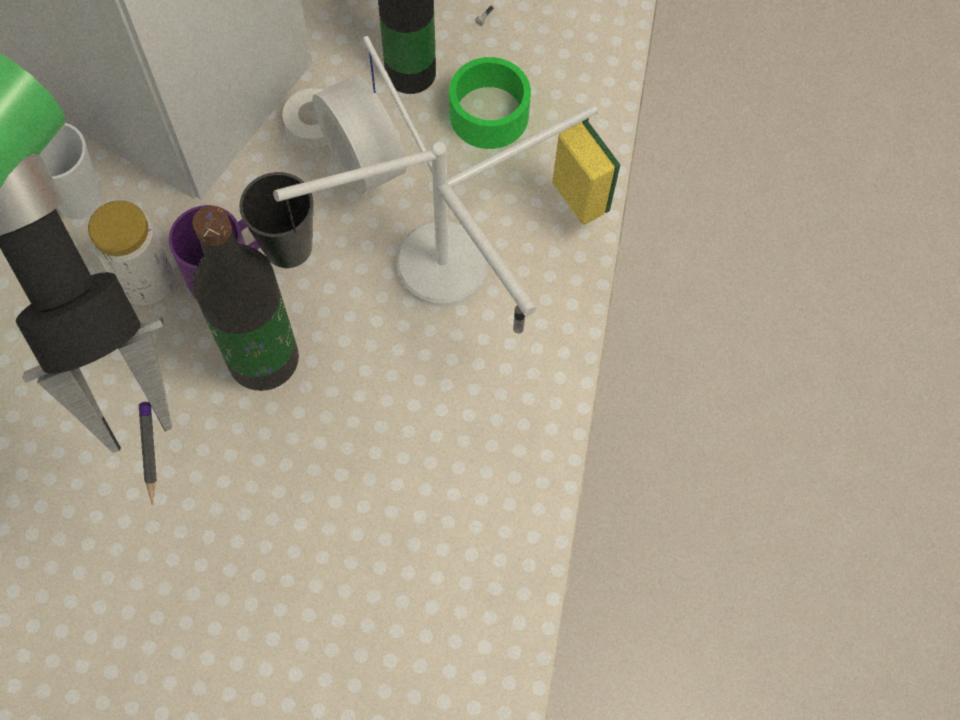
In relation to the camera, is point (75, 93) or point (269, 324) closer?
point (269, 324)

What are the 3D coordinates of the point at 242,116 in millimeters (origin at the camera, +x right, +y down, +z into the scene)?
(-262, -269, 1401)

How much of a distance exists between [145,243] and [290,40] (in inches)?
11.92

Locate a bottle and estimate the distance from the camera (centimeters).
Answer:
(242, 305), 115.0 centimeters

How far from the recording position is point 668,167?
7.786ft

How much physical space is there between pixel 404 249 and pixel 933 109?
1.46 meters

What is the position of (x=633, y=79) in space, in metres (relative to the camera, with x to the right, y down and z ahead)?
(0.180, -0.328, 1.484)

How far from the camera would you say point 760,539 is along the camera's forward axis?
2105 millimetres

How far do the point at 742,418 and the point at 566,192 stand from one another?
96.3cm

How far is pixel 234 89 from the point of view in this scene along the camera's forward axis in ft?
4.44

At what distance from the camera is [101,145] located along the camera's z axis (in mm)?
1441

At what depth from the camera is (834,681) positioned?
2.02 meters

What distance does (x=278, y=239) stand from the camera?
115.9cm

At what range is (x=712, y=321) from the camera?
7.396 ft

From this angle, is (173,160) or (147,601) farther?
(173,160)

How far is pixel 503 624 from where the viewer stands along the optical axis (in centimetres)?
124.1

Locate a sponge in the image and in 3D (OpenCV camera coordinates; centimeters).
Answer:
[585, 172], at (10.5, -18.6, 125.9)

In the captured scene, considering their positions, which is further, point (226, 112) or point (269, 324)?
point (226, 112)

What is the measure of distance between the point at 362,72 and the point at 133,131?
0.28 m
